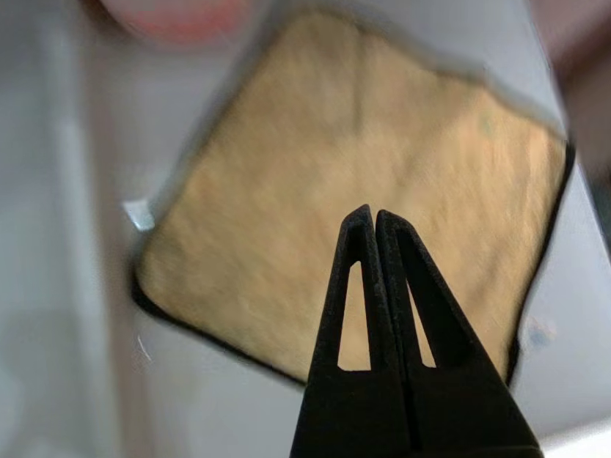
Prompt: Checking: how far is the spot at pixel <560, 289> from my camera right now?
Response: 355 mm

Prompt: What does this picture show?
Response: It shows a closed black gripper pointing over a tan cloth spread on a pale surface.

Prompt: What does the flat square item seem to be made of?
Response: Soft fabric

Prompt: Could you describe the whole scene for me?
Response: A tan, roughly square piece of cloth with dark edging lies on a pale, glossy-looking surface. A black gripper with two pointed fingers, closed together, reaches in from the bottom of the view. The background is blurry, with a reddish and whitish object partly visible at the top left.

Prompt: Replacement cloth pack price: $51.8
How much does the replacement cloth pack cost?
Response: The replacement cloth pack costs $51.8.

